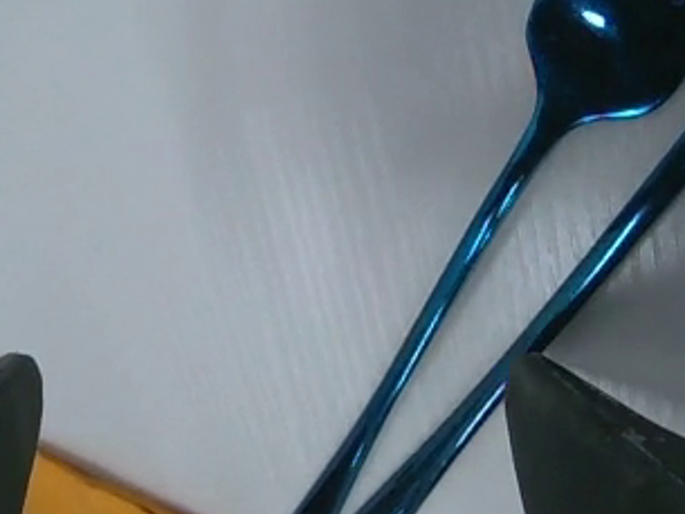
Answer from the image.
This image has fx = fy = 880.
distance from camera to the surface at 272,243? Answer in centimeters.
19.0
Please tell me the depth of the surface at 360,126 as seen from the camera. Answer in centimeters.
16.1
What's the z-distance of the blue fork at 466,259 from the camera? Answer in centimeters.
15.5
